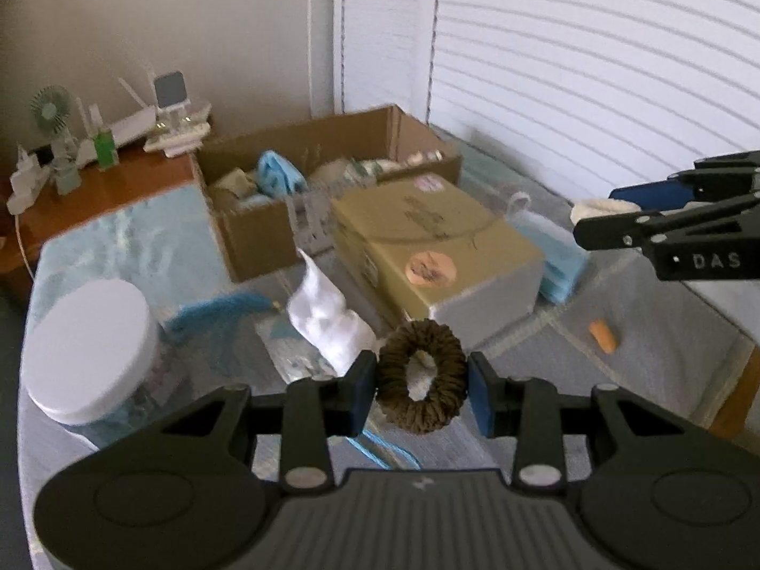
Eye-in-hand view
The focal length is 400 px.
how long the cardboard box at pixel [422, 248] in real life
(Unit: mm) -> Roughly 157 millimetres
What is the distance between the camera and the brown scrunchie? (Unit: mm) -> Roughly 139 millimetres
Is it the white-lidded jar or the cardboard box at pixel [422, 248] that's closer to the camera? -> The white-lidded jar
